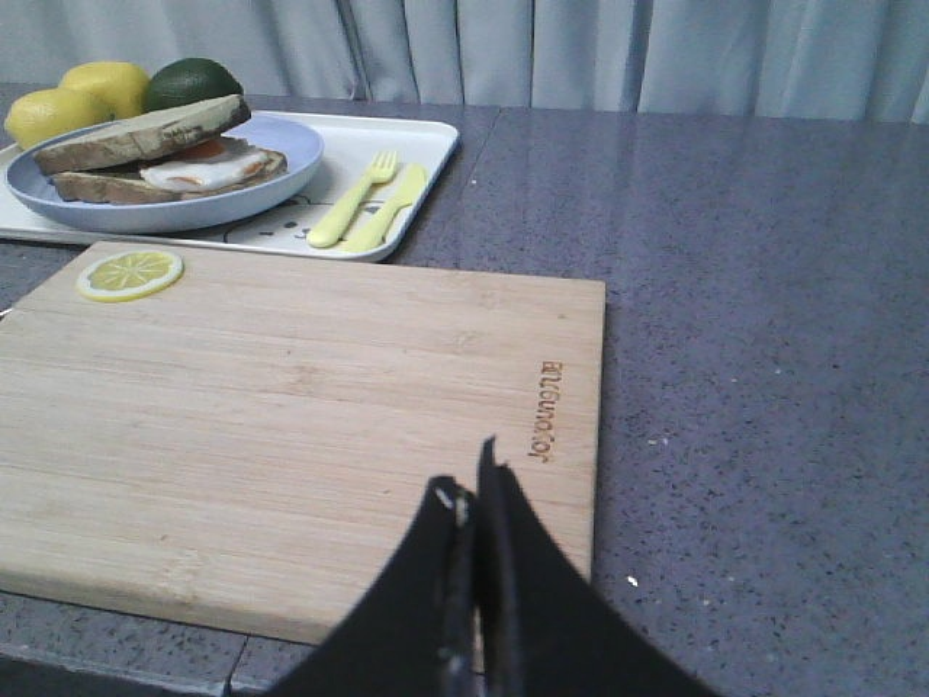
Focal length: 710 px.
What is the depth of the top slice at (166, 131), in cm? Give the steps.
True size ≈ 15.8 cm
Opposite edges: (39, 167), (249, 108)
Apparent size = √((249 − 39)² + (167 − 108)²) = 218 px
Depth = focal length × true size / apparent size = 710 × 15.8 / 218 = 51.5 cm
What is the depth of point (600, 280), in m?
0.420
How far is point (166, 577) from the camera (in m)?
0.258
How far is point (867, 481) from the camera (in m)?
0.312
